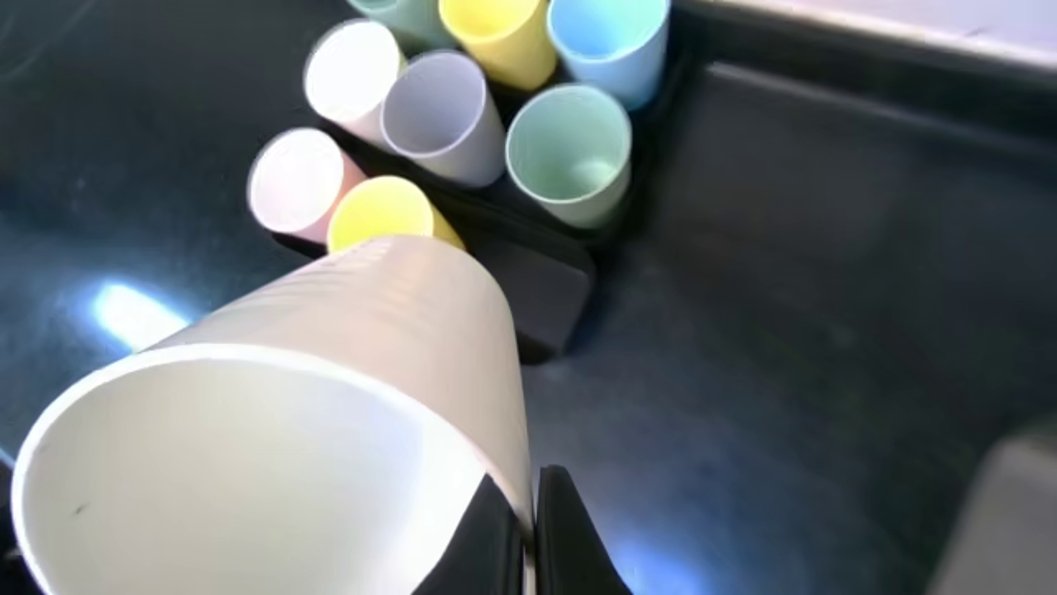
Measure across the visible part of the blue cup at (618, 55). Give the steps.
Real size: about 6.4 cm
Opposite edges: (560, 55), (664, 55)
Size in pixels = 664 - 560 = 104 px
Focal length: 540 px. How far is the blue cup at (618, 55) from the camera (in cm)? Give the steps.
Distance = focal length * real size / size in pixels = 540 * 6.4 / 104 = 33.2 cm
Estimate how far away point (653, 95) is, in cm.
35.9
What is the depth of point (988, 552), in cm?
29.4
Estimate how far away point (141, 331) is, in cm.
49.0
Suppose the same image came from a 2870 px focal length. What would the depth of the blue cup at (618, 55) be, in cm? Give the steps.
Distance = focal length * real size / size in pixels = 2870 * 6.4 / 104 = 176.6 cm
